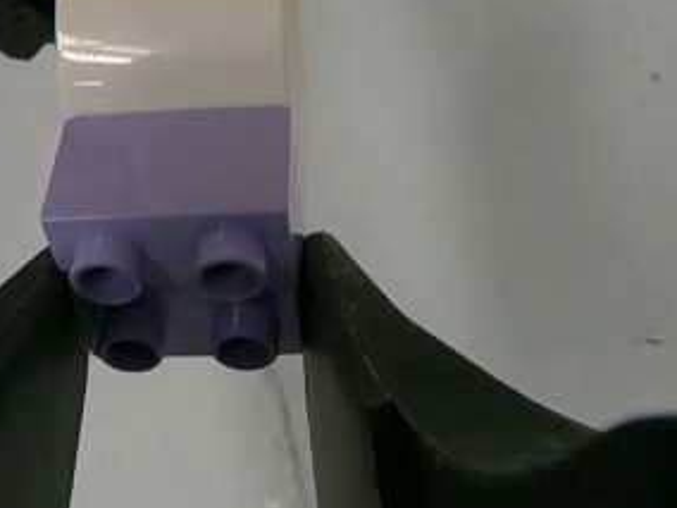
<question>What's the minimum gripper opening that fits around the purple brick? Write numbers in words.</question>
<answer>Thirty-one millimetres</answer>
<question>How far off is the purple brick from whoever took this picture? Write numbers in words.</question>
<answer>One hundred seventeen millimetres</answer>
